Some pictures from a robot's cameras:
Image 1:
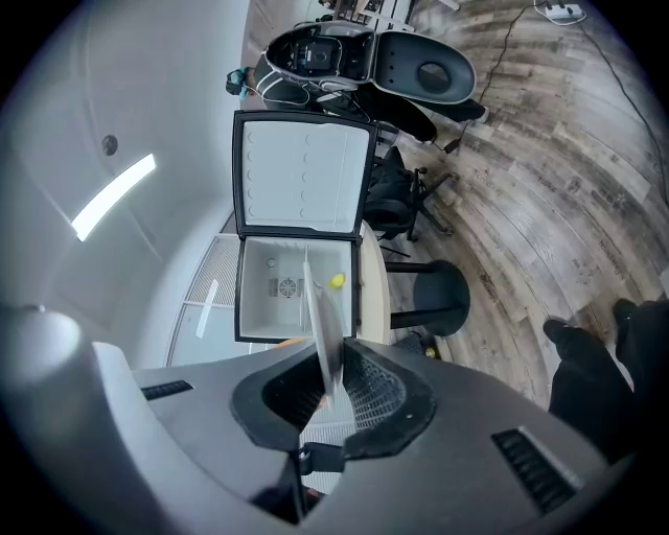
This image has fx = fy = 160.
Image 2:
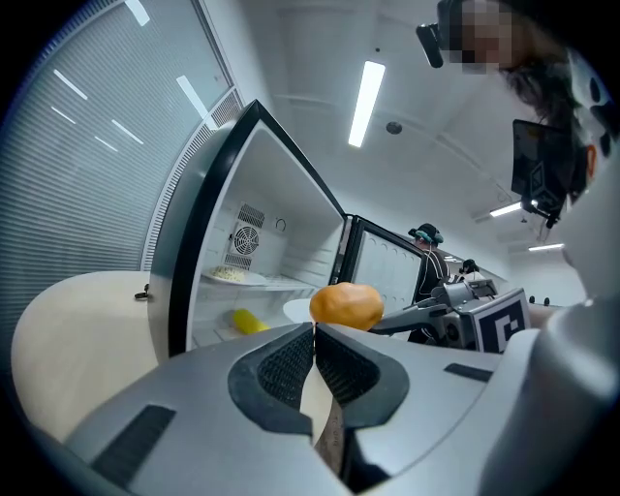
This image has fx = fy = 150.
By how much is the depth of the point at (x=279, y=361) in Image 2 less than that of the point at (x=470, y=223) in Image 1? 69.3 cm.
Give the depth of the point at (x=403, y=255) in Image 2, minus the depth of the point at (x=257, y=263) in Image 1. -15.4 cm.
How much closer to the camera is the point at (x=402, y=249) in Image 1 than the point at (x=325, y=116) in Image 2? 60.2 cm.
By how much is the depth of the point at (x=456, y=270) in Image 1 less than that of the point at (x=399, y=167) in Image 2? 170.8 cm.
